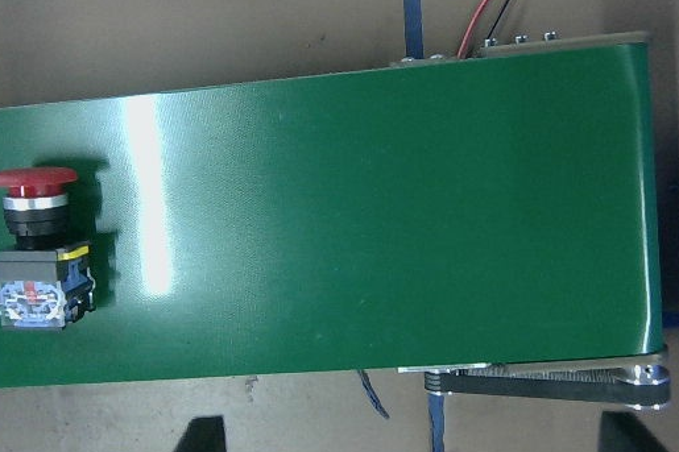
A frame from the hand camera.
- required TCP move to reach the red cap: 17.9 centimeters to the left; 5.4 centimeters up; 14.7 centimeters forward
